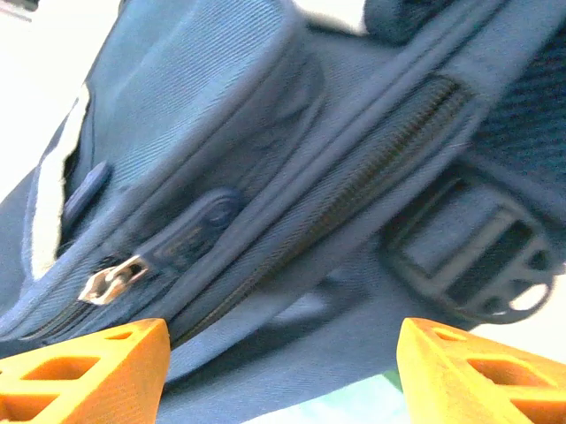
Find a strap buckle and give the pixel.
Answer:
(486, 256)

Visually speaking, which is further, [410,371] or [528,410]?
[410,371]

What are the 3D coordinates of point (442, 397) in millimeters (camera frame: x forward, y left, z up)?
(70, -33, -38)

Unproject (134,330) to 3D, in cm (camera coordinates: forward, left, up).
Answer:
(8.3, 3.5, -2.9)

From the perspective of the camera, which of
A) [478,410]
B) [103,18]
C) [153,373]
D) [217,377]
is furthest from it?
[103,18]

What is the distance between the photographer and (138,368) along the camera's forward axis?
0.078 meters

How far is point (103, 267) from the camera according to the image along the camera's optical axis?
0.100 m

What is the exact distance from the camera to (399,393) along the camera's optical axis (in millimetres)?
171

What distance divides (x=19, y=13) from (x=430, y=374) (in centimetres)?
82.4

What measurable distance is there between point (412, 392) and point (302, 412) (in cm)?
14.7

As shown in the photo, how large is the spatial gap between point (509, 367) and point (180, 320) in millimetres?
83

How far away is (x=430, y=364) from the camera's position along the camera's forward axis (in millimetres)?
76

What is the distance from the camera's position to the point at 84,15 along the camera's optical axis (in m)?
0.468

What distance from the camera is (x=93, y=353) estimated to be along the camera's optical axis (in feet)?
0.236

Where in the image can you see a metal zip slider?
(110, 281)

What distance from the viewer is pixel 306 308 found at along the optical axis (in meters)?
0.126

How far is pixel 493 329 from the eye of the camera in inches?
6.29

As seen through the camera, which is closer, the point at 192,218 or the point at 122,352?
the point at 122,352
